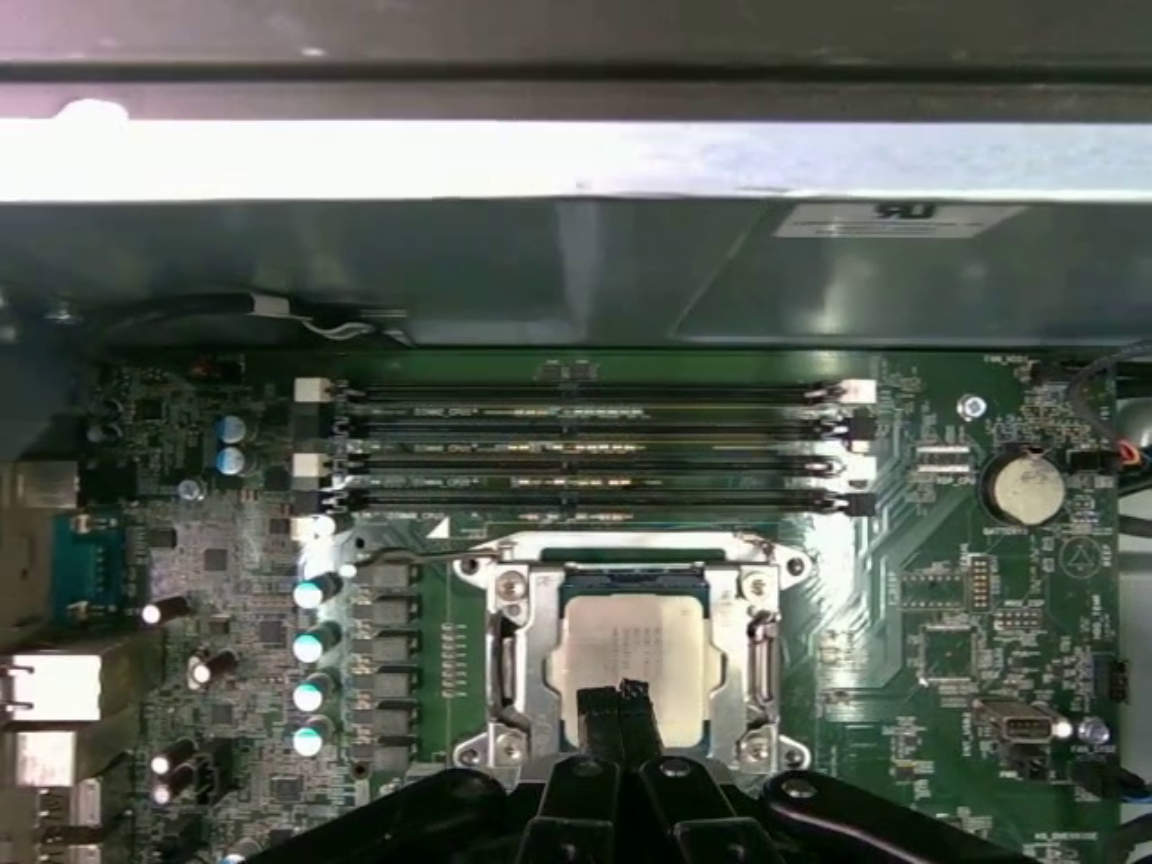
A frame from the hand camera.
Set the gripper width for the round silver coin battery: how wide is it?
About 0.021 m across.
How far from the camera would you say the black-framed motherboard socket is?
It's 0.202 m away.
